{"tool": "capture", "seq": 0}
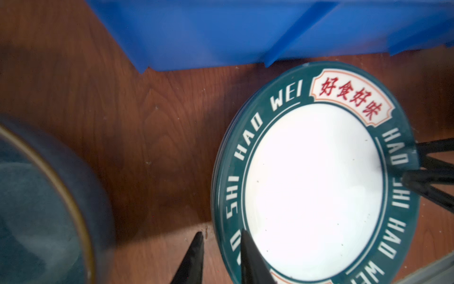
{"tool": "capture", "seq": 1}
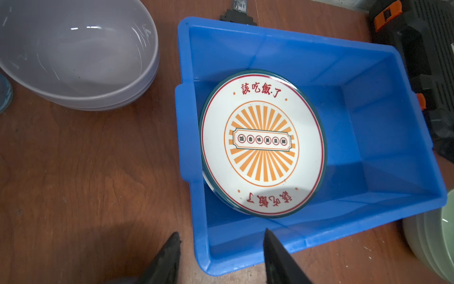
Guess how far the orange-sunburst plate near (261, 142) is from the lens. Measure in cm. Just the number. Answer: 24.2
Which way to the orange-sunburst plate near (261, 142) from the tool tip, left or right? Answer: right
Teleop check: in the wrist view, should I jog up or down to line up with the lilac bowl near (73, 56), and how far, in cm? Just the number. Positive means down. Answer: -9.5
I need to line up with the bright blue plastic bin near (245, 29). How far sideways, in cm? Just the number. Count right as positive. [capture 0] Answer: 1.4
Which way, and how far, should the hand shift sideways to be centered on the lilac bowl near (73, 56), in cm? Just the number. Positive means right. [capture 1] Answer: -20.4
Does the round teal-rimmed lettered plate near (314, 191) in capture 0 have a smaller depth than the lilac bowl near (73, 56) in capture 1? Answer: Yes
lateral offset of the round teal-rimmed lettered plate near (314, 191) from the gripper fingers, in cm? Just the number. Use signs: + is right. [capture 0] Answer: 8.5
